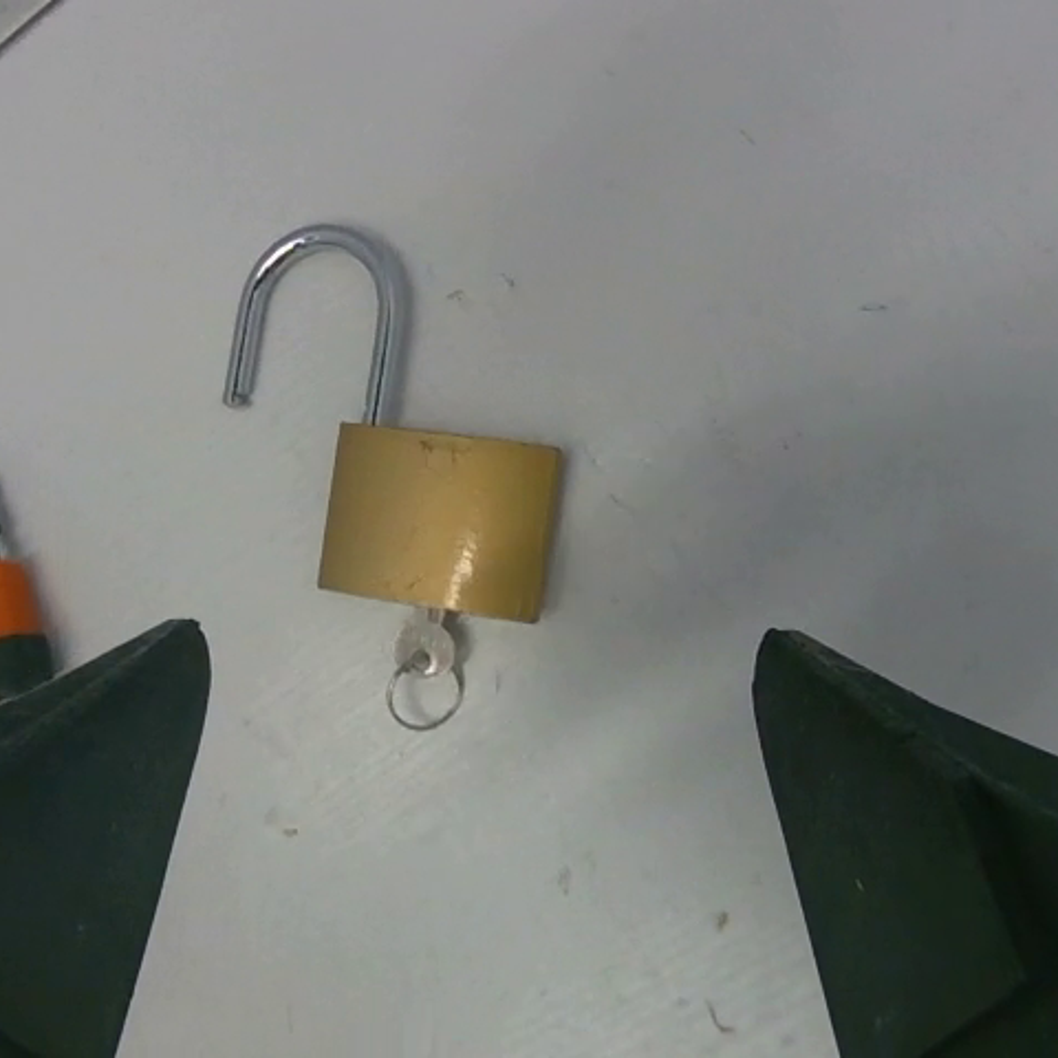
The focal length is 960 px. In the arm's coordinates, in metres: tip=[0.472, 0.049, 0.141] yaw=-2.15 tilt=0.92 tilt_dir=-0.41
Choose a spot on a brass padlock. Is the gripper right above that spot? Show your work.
Brass padlock: pixel (444, 497)
Spot straight below the gripper: (584, 605)
Offset right in the picture ≈ -0.038 m
Offset up in the picture ≈ 0.031 m
Picture right, in the arm's axes = (cos(yaw), sin(yaw)) = (cos(-2.15), sin(-2.15)) = (-0.547, -0.837)
Picture up, in the arm's axes = (-sin(yaw), cos(yaw)) = (0.837, -0.547)
Move = offset right × picture right + offset up × picture up = -0.038 × (-0.547, -0.837) + 0.031 × (0.837, -0.547) = (0.047, 0.015) m
Goal = tip + move = (0.472, 0.049) + (0.047, 0.015) = (0.519, 0.064) m
Length of the move = √(0.047² + 0.015²) = 0.049 m
Lined up (within 0.02 m)? 0.049 ≥ 0.02, so no
